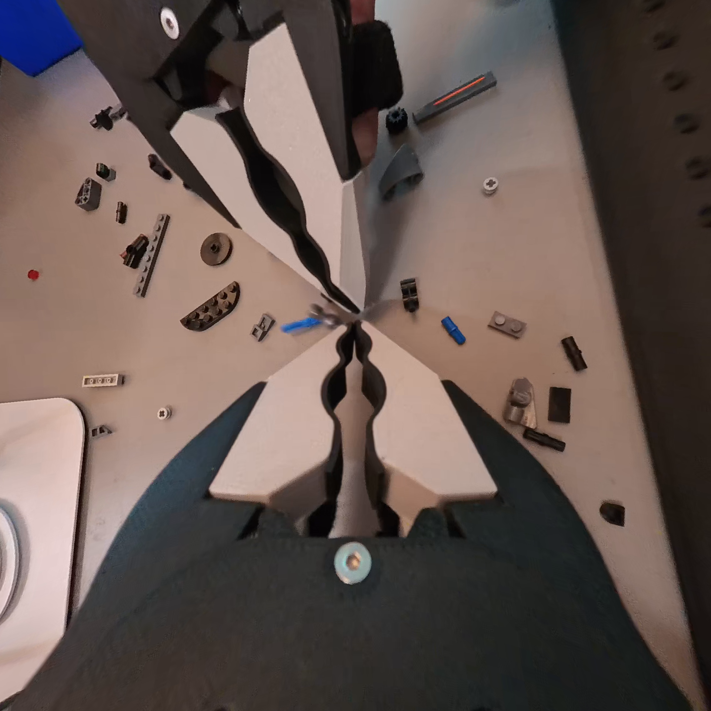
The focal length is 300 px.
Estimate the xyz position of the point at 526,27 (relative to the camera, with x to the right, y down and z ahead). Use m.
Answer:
(0.099, -0.191, 0.174)

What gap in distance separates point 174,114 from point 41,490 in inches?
10.19

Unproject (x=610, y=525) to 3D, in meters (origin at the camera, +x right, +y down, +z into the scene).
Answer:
(0.110, 0.073, 0.128)

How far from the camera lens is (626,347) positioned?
13.7cm

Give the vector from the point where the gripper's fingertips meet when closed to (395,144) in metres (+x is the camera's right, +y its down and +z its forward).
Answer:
(0.025, -0.115, 0.033)

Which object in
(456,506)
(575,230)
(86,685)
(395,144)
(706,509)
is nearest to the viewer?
(86,685)

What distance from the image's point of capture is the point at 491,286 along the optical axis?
157mm

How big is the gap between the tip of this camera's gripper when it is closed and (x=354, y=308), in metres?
0.009

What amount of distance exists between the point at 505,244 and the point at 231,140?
0.445 feet

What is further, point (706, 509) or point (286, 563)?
point (706, 509)

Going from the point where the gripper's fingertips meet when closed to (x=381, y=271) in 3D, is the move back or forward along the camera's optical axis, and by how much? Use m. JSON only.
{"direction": "forward", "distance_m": 0.022}

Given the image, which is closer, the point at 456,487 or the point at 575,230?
the point at 456,487

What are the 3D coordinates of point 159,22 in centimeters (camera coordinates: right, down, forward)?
(-5.6, -9.6, 8.6)

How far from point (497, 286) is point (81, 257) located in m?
0.31

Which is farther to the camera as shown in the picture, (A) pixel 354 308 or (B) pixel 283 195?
(A) pixel 354 308

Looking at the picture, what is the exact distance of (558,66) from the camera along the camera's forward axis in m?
0.17

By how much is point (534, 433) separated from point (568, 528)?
90 mm

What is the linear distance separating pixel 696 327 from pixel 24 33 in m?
0.53

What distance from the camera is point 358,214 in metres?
0.12

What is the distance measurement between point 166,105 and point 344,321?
11.5 centimetres

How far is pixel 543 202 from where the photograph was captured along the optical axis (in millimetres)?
157

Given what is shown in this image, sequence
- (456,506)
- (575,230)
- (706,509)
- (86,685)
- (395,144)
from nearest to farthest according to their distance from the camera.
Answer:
1. (86,685)
2. (456,506)
3. (706,509)
4. (575,230)
5. (395,144)

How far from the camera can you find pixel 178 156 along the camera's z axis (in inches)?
4.72

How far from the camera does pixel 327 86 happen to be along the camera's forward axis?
0.280 ft

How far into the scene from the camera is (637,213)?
13.1cm

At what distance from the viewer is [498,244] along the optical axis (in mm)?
159

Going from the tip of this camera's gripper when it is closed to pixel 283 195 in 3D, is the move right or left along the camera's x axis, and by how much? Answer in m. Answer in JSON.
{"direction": "left", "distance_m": 0.032}
